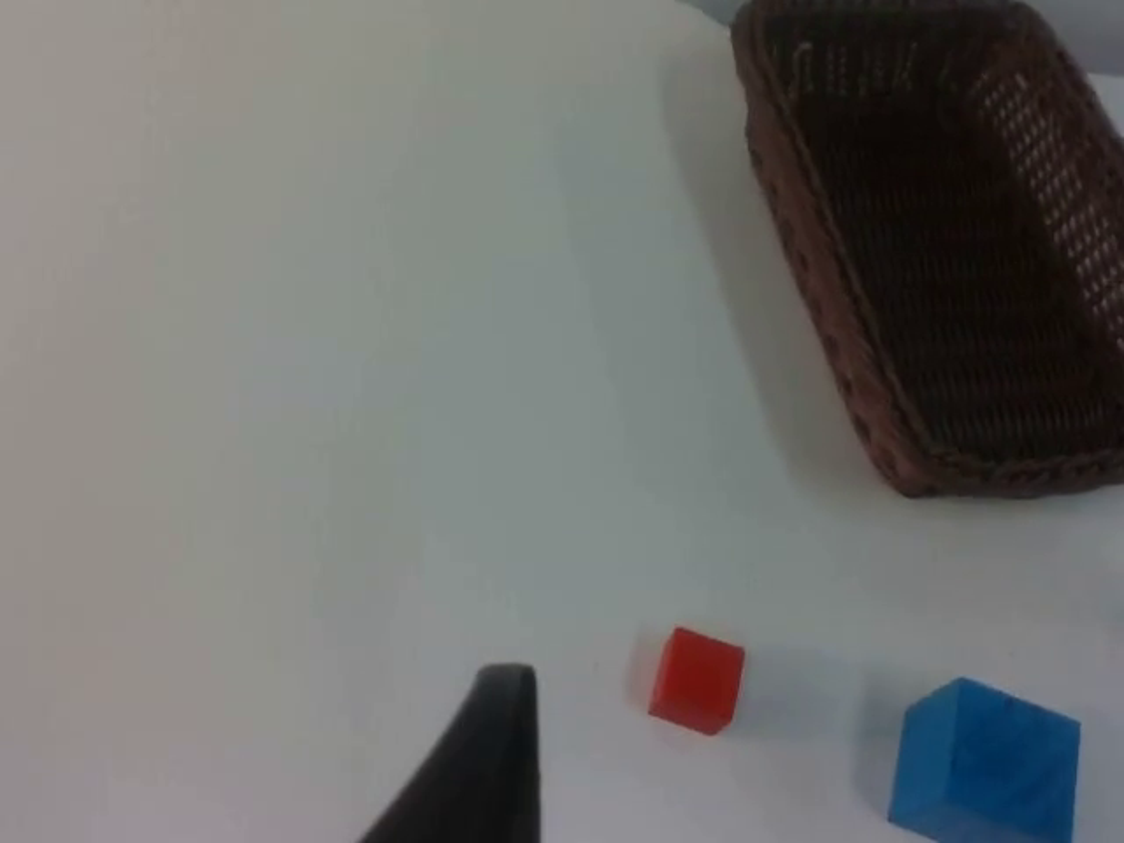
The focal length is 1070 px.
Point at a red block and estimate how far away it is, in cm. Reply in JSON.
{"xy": [696, 678], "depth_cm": 41.5}
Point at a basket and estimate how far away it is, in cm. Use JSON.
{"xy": [949, 244], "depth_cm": 57.6}
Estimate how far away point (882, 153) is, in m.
0.60
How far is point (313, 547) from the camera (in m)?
0.45
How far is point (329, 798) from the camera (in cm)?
39.9
